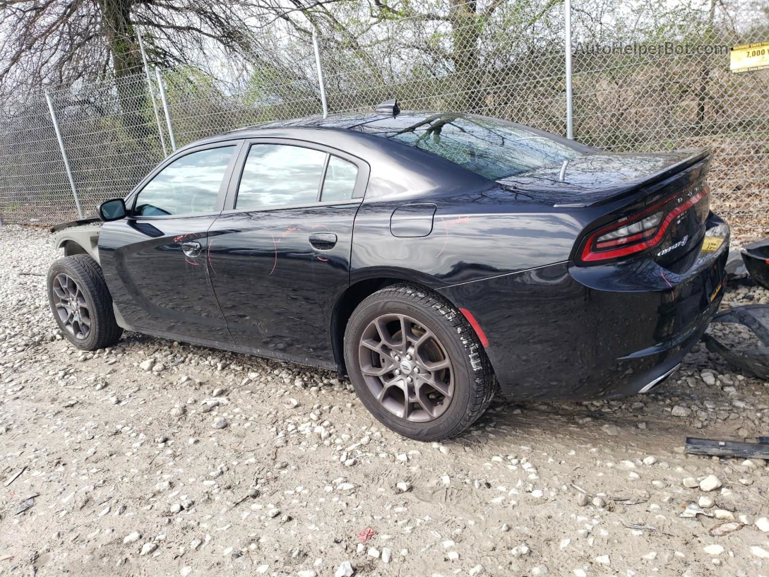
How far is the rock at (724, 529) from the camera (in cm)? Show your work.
Endpoints: (710, 534), (741, 522)
True span ≈ 11.7 cm
Apparent span = sqrt((741 - 710)^2 + (534 - 522)^2) = 33 px
Focal length ≈ 590 px
Distance from the camera = focal length * true span / apparent span = 590 * 11.7 / 33 = 209.2 cm
